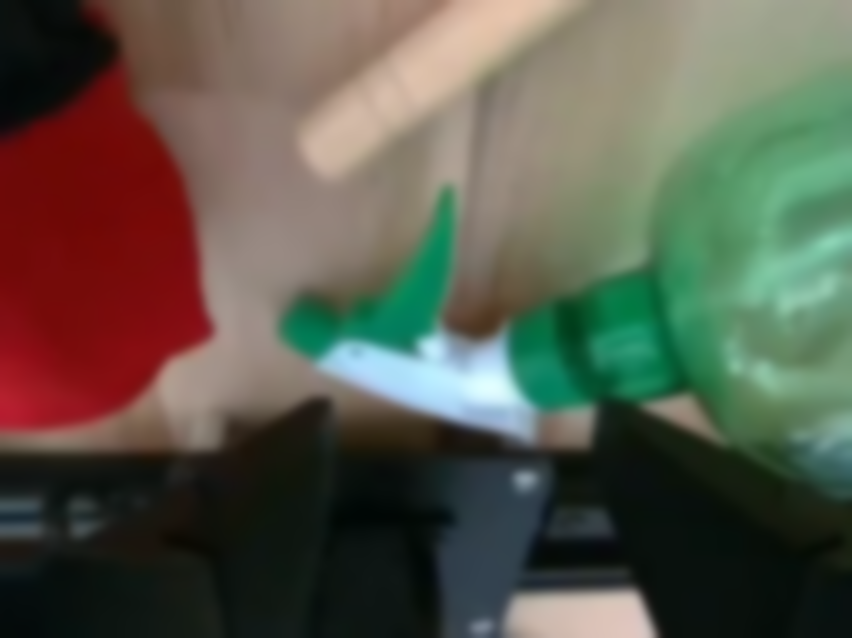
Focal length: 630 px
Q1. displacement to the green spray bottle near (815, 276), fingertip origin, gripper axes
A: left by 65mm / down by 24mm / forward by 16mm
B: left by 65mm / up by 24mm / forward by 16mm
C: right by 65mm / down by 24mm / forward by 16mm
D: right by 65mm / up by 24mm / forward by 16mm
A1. D

